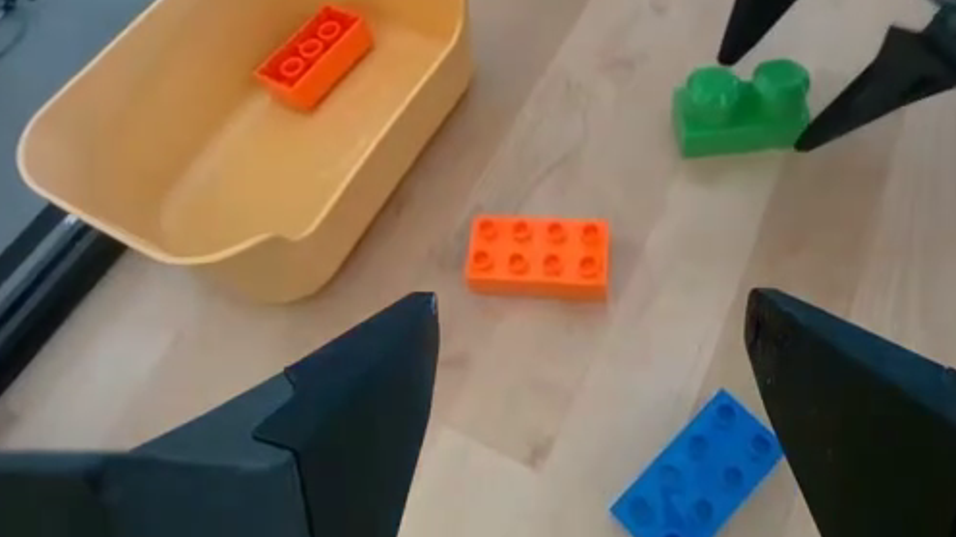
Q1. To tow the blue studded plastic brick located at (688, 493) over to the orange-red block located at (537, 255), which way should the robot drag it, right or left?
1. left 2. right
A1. 1.

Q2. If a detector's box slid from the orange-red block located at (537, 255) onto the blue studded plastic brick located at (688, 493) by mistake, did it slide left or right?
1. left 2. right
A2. 2.

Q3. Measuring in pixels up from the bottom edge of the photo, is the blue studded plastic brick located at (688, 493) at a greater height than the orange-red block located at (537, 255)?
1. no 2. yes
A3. 1.

